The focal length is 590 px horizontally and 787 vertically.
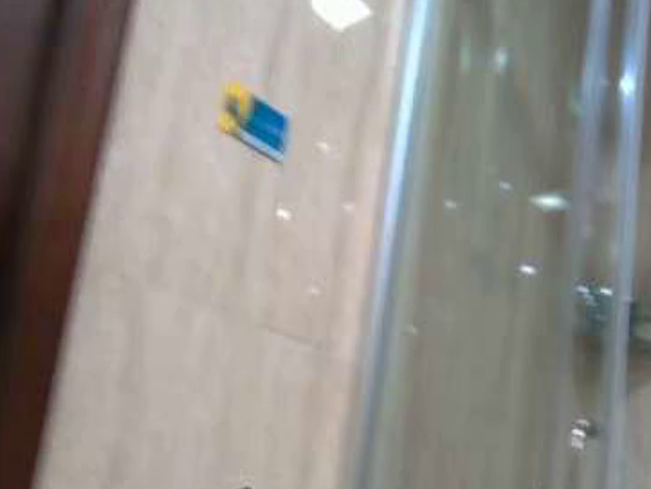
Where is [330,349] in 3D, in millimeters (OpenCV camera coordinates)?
(7, 125, 924)

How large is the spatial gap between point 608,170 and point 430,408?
0.377m

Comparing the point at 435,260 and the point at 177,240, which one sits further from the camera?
the point at 435,260

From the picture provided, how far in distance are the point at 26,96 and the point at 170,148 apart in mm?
168

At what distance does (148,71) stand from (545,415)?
0.602 metres

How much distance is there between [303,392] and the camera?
0.885 meters

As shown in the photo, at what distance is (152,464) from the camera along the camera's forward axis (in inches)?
29.03

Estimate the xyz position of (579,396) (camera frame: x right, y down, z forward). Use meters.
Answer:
(0.301, 0.135, 0.676)

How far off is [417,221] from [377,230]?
69 mm

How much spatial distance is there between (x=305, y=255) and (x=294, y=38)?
0.247 m

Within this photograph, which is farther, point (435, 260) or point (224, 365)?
point (435, 260)

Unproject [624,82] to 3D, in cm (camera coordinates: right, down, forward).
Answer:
(38.4, -15.5, 75.4)

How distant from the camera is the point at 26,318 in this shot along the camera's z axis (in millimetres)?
683

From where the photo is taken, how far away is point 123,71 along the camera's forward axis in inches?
30.64

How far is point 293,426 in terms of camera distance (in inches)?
34.17

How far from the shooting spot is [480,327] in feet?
2.868

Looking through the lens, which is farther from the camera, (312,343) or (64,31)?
(312,343)

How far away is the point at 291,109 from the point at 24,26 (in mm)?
353

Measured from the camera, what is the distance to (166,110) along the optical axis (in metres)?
0.803

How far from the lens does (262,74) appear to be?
89.3cm

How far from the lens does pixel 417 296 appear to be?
97.1 centimetres
